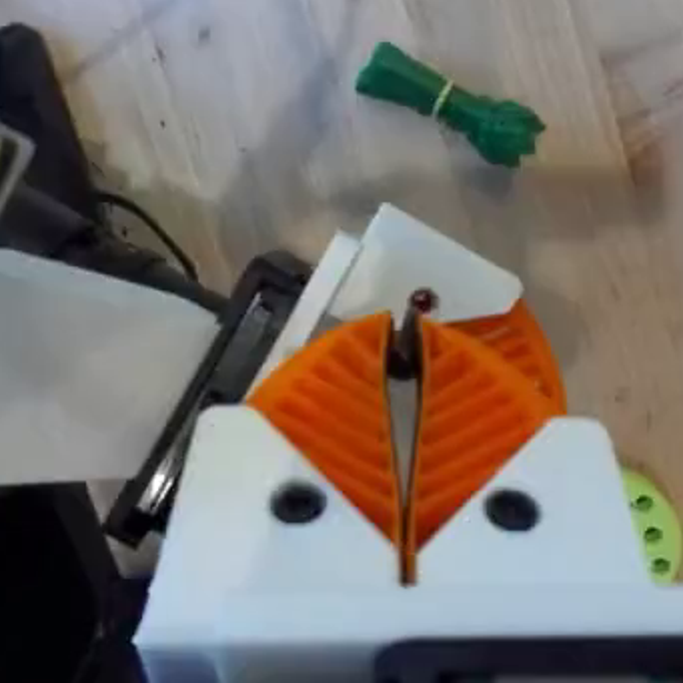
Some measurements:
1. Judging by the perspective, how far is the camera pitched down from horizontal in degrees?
approx. 77°
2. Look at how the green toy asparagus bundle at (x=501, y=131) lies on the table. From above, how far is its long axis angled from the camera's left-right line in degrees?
approx. 28°
